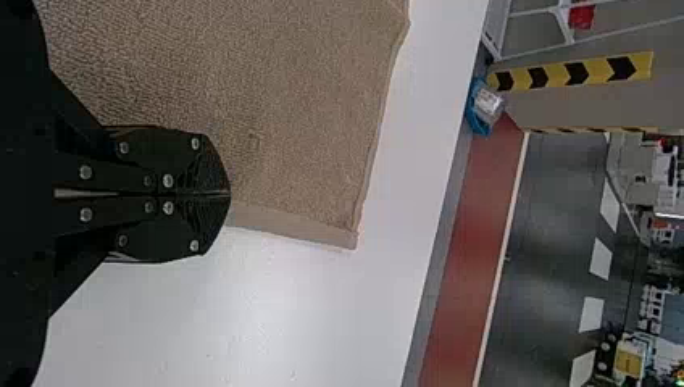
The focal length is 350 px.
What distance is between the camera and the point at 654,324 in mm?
11421

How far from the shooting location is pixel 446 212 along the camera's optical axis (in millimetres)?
2020

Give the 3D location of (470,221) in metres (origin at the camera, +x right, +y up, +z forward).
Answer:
(0.792, -0.191, 2.253)

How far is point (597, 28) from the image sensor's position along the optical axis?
70.24 inches

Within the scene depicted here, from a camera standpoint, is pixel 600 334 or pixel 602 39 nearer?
pixel 602 39

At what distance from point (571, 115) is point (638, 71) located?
0.59 m

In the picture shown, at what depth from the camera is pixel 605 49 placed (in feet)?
5.69

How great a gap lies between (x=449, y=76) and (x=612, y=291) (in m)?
9.21

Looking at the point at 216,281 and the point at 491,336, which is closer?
the point at 216,281

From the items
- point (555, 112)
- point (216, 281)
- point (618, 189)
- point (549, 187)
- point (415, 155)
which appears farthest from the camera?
point (618, 189)

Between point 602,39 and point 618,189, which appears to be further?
point 618,189

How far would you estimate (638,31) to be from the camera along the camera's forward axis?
1.64m

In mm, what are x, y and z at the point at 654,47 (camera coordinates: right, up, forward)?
(1427, 673, 1618)

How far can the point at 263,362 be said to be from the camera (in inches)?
9.87

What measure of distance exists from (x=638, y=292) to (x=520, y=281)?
432.08 inches

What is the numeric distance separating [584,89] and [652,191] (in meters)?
6.43

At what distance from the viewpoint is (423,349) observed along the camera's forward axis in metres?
2.00

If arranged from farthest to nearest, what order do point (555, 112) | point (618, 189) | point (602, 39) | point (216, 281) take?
point (618, 189)
point (555, 112)
point (602, 39)
point (216, 281)

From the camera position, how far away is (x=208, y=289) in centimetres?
21.8

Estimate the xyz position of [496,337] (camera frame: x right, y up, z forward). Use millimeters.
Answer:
(1215, -1192, 2843)

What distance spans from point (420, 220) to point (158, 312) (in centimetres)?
26.0

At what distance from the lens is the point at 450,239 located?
209.8 cm

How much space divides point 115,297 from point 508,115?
271.3 cm
